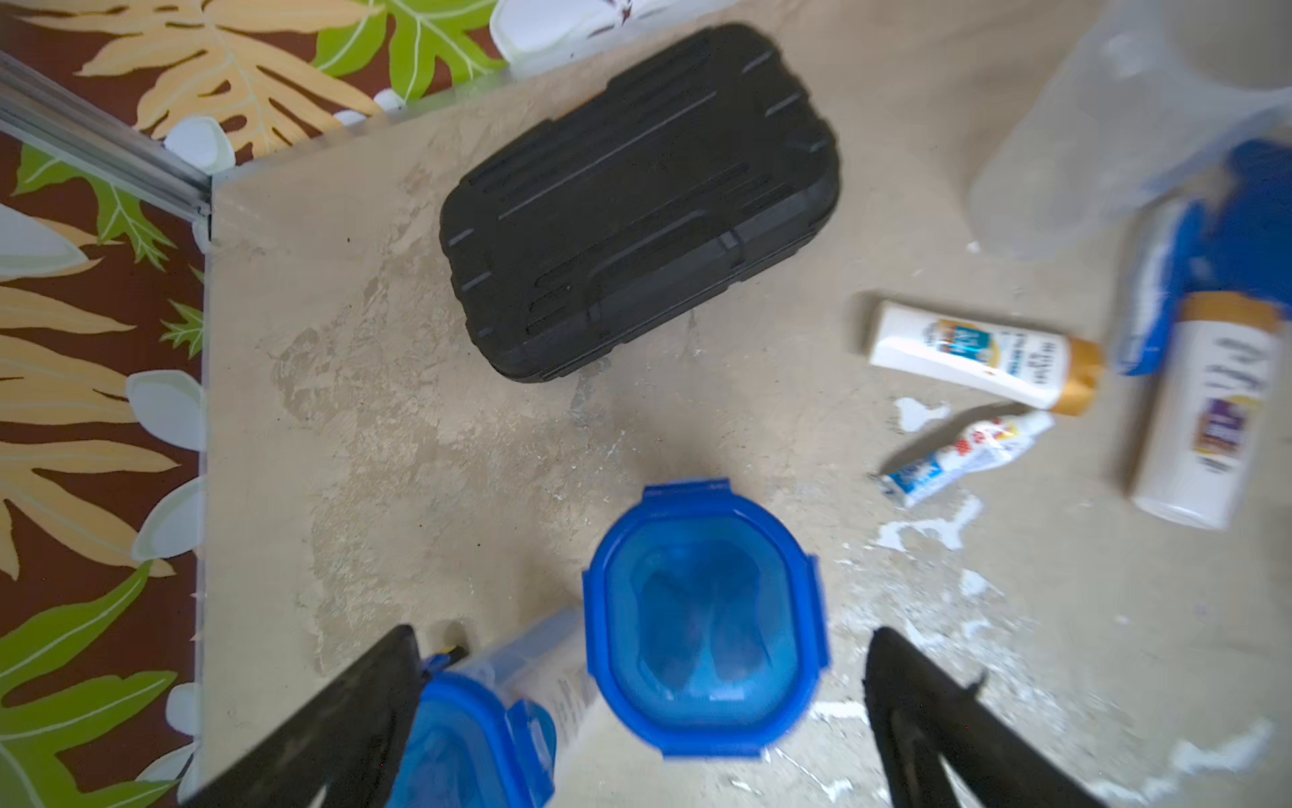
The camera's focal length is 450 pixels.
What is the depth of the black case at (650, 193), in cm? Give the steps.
Physical size ≈ 24.1 cm
Edges: (456, 298), (812, 106)
Apparent size = √((812 - 456)² + (298 - 106)²) = 404 px
Distance from the camera = focal length × physical size / apparent size = 450 × 24.1 / 404 = 26.8 cm
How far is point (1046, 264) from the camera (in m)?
0.288
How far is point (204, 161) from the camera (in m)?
0.458
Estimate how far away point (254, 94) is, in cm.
40.5
